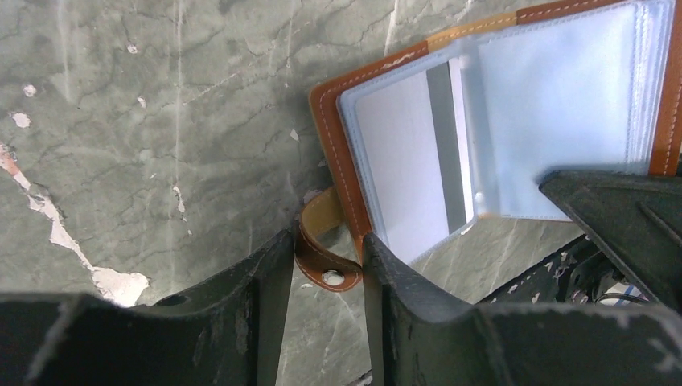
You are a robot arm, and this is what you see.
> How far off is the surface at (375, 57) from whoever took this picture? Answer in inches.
Around 5.5 inches.
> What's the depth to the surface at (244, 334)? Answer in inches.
That's 3.0 inches.
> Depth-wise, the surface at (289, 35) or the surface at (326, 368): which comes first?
The surface at (289, 35), by the look of it.
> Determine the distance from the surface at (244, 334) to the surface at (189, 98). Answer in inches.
About 3.1 inches apart.
